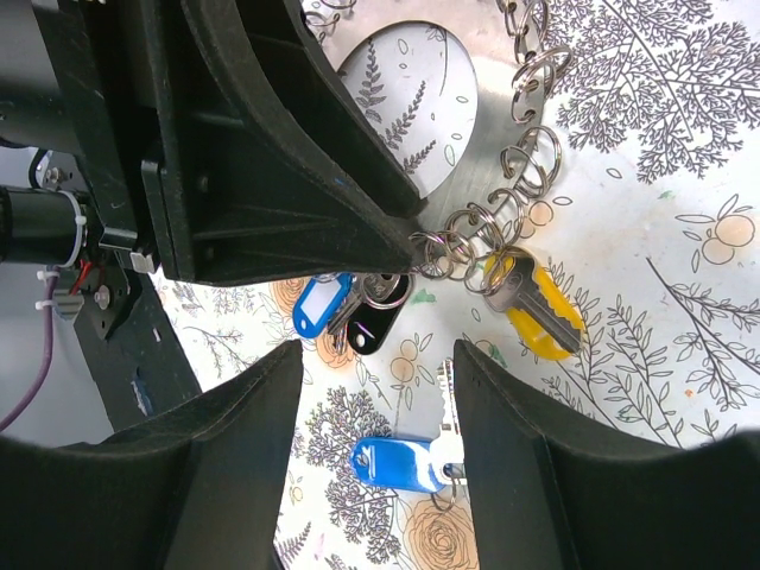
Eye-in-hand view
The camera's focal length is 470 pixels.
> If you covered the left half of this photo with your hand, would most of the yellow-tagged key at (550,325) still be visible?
yes
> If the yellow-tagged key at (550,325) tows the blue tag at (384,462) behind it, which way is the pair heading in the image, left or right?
right
